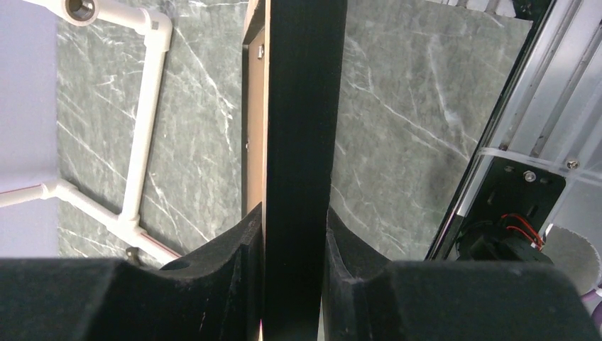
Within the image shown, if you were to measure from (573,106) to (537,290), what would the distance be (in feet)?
1.205

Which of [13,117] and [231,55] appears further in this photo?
[13,117]

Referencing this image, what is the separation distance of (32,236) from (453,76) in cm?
83.0

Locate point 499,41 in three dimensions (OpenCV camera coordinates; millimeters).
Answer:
(197, -130, 311)

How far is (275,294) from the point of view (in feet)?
0.343

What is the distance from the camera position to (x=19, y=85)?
0.527 m

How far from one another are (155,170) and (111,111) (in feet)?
0.436

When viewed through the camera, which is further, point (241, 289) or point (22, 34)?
point (22, 34)

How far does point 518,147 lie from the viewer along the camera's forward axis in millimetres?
324

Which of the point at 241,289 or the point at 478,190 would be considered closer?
the point at 241,289

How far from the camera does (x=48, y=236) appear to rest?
0.668 metres

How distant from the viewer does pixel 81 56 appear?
0.534 m

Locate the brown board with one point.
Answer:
(254, 114)

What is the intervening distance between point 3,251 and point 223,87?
572mm

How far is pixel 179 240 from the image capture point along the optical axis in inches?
21.33

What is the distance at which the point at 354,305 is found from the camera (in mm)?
50

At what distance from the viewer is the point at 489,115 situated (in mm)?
328

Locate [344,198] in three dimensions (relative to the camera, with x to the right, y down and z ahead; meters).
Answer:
(0.050, 0.039, 0.407)
